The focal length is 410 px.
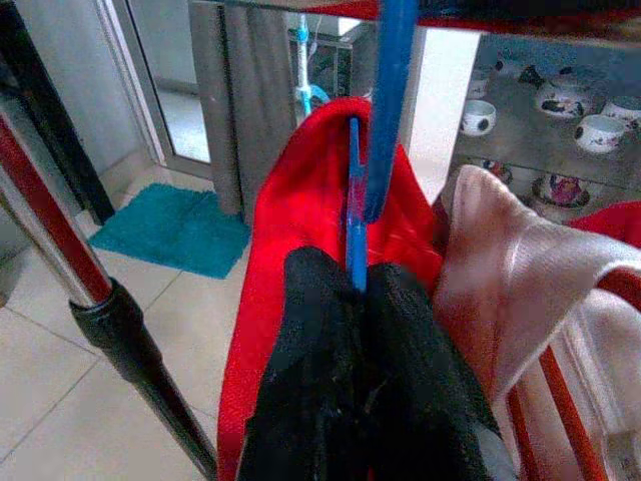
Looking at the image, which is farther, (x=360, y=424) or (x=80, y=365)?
(x=80, y=365)

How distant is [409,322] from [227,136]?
101.4 cm

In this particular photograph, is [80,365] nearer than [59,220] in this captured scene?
No

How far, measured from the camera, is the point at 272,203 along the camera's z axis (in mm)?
143

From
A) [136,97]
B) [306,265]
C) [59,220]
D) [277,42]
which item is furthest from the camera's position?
[136,97]

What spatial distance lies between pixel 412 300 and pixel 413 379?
0.052ft

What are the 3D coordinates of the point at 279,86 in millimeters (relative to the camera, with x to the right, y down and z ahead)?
(-93, -337, 918)

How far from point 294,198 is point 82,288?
0.503ft

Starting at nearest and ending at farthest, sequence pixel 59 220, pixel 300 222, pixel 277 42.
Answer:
1. pixel 300 222
2. pixel 59 220
3. pixel 277 42

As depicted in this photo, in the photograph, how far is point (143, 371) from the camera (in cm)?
28.9

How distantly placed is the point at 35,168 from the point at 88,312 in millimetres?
90

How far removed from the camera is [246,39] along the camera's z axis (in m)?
0.838

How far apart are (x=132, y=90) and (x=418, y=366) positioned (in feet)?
5.009

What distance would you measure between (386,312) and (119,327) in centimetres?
23.0

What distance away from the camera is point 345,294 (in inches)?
3.01

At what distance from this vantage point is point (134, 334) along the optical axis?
0.267 m

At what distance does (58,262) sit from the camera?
209mm

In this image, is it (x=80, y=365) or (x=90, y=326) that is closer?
(x=90, y=326)

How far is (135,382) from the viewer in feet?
0.960

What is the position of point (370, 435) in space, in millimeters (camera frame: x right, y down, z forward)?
(7, 30, 61)

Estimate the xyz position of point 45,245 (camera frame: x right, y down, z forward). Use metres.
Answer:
(-0.136, 0.005, 0.199)

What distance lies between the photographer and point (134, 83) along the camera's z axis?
4.402 feet

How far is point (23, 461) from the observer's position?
0.836m
